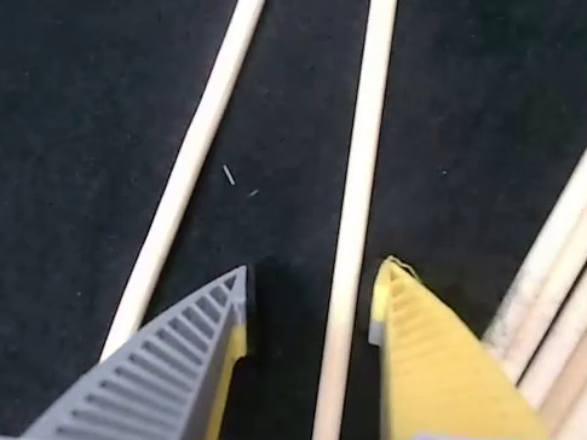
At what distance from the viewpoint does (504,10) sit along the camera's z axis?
0.474 ft

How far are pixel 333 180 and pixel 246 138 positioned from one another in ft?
0.090

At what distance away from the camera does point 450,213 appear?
15.4 centimetres

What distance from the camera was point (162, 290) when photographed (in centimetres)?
16.3

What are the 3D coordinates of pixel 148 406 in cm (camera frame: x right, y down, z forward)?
(-2.3, 3.0, 8.9)

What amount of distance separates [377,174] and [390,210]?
0.43 inches

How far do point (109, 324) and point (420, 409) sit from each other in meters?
0.111

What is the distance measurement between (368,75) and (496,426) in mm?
96

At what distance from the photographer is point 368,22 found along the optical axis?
146 mm

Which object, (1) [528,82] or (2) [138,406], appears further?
(1) [528,82]

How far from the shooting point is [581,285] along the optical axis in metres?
0.144

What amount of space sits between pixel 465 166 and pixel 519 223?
0.022 m

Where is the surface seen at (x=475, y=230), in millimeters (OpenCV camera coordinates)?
(50, 3, 155)

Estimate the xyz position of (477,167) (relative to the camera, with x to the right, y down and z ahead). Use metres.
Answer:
(0.050, -0.014, 0.152)

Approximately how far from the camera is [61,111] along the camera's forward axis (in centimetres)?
15.8

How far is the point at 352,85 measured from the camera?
0.495ft

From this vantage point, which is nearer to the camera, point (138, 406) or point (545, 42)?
point (138, 406)

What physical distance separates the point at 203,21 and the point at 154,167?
0.145ft

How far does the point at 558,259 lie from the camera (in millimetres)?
145

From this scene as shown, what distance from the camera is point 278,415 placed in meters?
0.167

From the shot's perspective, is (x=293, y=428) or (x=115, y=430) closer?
(x=115, y=430)
